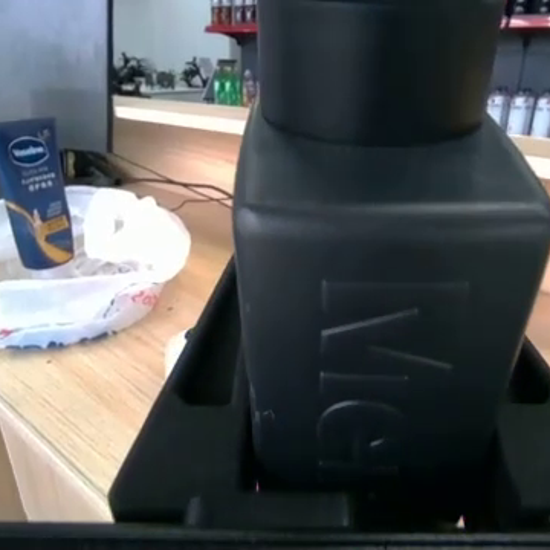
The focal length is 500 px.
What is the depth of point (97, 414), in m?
0.39
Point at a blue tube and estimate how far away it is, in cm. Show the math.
Pixel: (23, 144)
Endpoints: (18, 121), (43, 268)
Size in pixels = √((43 - 18)² + (268 - 121)²) = 149 px
Actual size ≈ 16.3 cm
Distance from the camera = focal length × actual size / size in pixels = 500 × 16.3 / 149 = 54.7 cm
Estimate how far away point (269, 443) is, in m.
0.07
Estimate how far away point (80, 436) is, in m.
0.37
